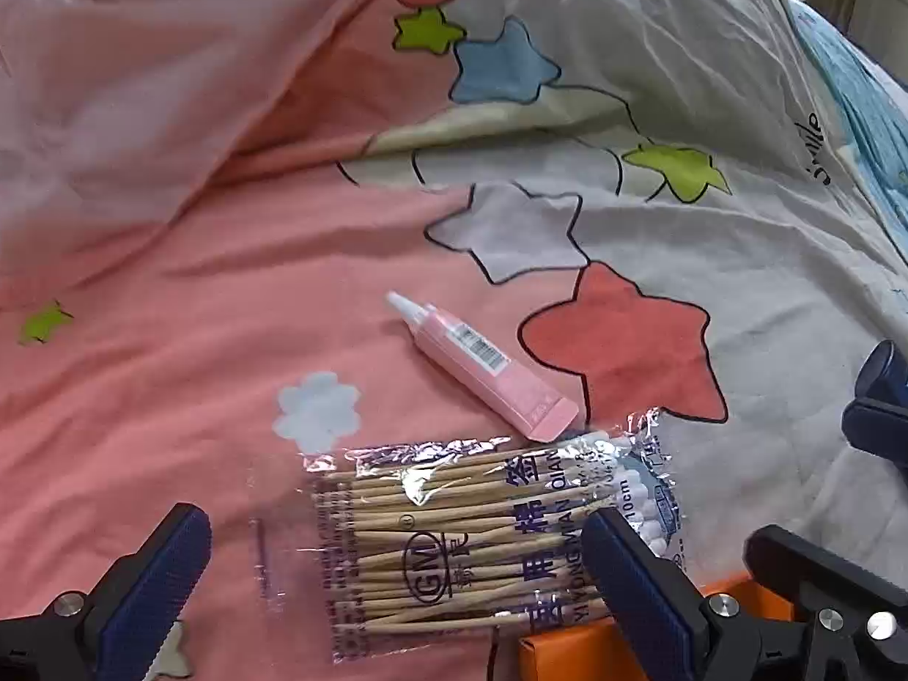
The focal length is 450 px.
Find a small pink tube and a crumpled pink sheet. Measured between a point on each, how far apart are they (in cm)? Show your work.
Small pink tube: at (481, 365), depth: about 14.1 cm
Crumpled pink sheet: at (156, 48), depth: about 14.6 cm
Gap in the image plane: about 20.5 cm
Depth gap = 14.6 - 14.1 = 0.5 cm
Straight-line distance = sqrt(gap in the image plane^2 + depth gap^2) = sqrt(20.5^2 + 0.5^2) = 20.5 cm
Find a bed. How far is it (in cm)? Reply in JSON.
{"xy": [134, 435], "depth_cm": 14.1}
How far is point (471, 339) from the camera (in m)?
0.14
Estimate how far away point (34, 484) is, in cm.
13.5
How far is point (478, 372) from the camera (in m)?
0.14
